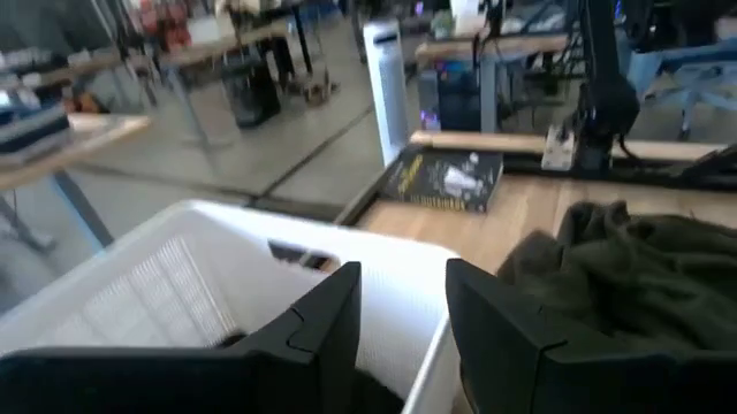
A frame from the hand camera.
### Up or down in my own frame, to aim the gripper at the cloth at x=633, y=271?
down

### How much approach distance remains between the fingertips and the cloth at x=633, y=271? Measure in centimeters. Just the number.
19.0

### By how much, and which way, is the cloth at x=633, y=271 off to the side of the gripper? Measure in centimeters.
21.9 right

